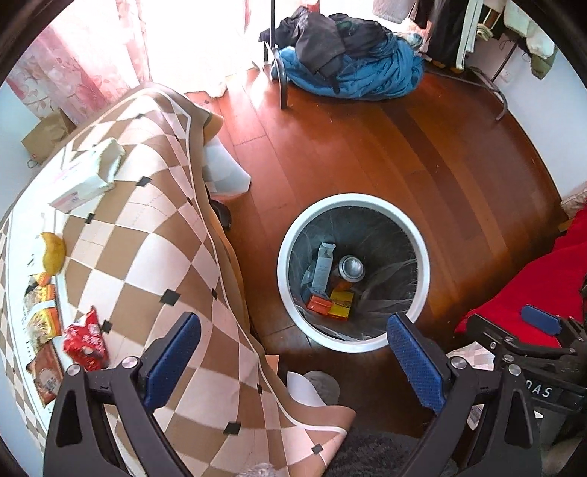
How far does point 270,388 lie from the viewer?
24.6cm

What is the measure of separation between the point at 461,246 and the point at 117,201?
87.6cm

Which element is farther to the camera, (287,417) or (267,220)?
(267,220)

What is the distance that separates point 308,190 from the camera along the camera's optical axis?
67.8 cm

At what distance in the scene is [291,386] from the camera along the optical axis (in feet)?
1.163

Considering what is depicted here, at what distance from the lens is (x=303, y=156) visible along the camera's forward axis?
0.714 meters

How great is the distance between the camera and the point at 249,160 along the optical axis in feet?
2.328

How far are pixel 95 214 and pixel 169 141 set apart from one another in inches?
5.30

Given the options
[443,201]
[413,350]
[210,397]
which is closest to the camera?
[413,350]

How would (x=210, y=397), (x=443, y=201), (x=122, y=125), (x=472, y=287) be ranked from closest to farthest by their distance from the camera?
(x=210, y=397), (x=122, y=125), (x=472, y=287), (x=443, y=201)

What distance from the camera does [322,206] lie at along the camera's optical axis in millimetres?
363

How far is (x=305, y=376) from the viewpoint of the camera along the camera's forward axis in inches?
19.91

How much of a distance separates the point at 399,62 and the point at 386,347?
95.7cm

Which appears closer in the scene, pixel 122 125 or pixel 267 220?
pixel 122 125

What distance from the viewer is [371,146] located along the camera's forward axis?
73.2 cm

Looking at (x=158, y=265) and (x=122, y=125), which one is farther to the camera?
(x=122, y=125)

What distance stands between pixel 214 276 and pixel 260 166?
1.709 feet

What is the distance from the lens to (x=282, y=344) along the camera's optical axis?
552mm

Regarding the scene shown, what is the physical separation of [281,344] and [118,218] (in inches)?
19.54

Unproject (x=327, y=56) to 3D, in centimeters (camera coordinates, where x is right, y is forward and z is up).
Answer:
(11.1, 56.7, 58.7)

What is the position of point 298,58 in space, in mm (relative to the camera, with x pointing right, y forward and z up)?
(20, 607, 615)

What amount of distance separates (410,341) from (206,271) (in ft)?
0.690

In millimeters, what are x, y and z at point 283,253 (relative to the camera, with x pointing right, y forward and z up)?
(-15, 343, -23)
